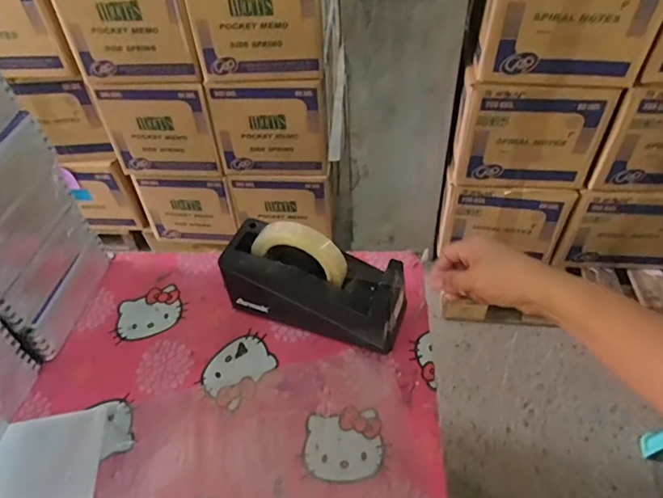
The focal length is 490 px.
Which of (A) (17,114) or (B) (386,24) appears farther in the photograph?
(B) (386,24)

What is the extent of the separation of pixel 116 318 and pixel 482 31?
3.148 feet

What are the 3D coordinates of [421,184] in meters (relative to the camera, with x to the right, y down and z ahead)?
(0.273, -0.194, 1.468)

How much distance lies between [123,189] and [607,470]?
5.357 ft

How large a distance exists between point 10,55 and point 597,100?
144.1 cm

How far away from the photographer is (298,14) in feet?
3.622

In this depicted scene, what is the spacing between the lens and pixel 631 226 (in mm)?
1357

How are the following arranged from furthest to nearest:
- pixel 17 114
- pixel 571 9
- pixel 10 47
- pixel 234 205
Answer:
pixel 234 205
pixel 10 47
pixel 571 9
pixel 17 114

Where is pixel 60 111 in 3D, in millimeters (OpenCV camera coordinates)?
(-791, -402, 1415)

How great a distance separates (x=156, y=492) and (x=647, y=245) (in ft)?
4.755

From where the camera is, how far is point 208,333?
0.581 meters

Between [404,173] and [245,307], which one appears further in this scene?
[404,173]

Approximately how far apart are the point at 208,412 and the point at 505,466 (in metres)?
1.011

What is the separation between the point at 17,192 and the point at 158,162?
3.194 ft

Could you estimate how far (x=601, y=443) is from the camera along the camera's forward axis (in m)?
1.322

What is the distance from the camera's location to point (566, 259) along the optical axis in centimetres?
145.8

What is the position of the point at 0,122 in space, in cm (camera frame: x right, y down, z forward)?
(-32.4, -12.4, 47.6)

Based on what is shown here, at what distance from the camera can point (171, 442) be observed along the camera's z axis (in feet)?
1.621

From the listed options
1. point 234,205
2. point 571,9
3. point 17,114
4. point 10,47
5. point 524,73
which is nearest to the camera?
point 17,114

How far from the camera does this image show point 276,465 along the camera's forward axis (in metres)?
0.472

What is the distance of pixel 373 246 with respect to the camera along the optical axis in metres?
1.671

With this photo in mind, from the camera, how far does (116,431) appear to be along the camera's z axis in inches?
19.90
